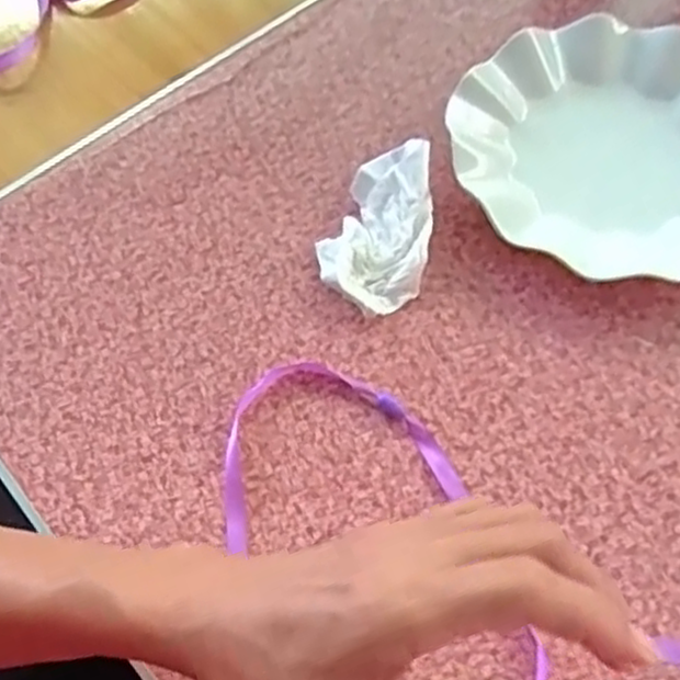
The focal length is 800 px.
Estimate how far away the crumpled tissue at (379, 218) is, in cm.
45.4
